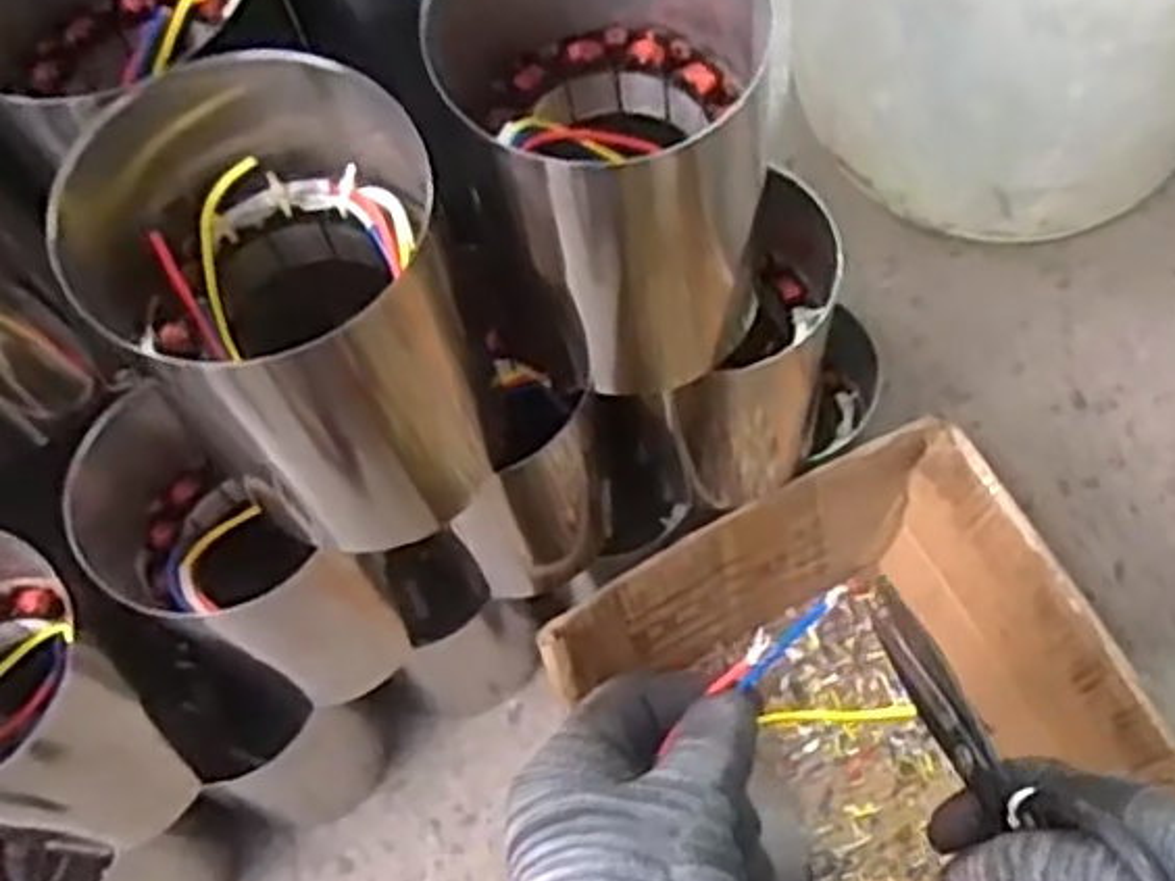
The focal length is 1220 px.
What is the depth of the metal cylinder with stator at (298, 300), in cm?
48.9
